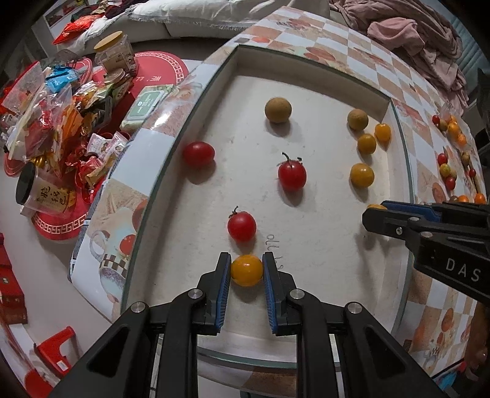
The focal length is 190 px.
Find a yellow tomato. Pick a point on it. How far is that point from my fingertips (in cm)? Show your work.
Where the fingertips would meet: at (246, 258), depth ≈ 13.1 cm
Yellow tomato: at (246, 269), depth ≈ 11.4 cm
Forward = object depth - fingertip depth = 11.4 - 13.1 = -1.7 cm
Right of the fingertips ≈ 0.0 cm
Down from the fingertips ≈ 0.3 cm
Distance = √(forward² + right² + down²) = √((-1.7)² + 0.0² + 0.3²) = 1.7 cm
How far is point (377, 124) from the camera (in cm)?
18.7
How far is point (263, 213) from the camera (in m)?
0.145
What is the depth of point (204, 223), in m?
0.142
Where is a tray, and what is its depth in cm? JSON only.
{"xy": [306, 70], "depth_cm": 17.9}
